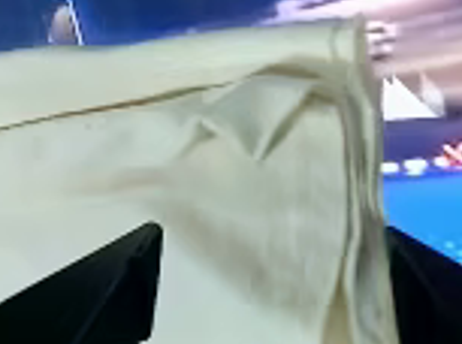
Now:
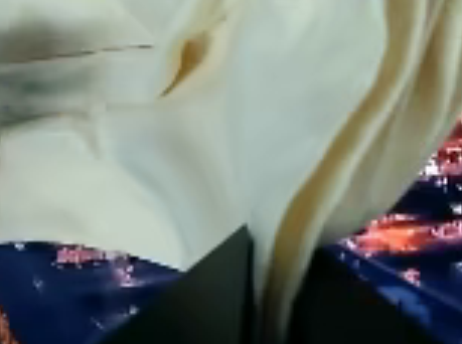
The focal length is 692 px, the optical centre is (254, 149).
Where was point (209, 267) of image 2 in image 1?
on the gripper
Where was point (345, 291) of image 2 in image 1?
on the gripper
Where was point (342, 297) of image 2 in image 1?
on the gripper
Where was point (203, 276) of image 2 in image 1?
on the gripper
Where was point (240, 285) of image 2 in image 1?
on the gripper
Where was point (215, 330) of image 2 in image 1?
on the gripper
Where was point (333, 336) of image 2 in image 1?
on the gripper
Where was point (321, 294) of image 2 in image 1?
on the gripper
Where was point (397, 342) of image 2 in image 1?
on the gripper
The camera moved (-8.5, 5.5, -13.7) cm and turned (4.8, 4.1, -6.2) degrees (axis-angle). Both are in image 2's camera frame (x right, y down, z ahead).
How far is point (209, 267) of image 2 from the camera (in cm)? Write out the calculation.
In image 1: it moves with the camera, so can't triangulate
Depth by eye ≈ 13.5 cm
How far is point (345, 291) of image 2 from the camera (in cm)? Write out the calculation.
In image 1: it moves with the camera, so can't triangulate
Depth by eye ≈ 12.4 cm
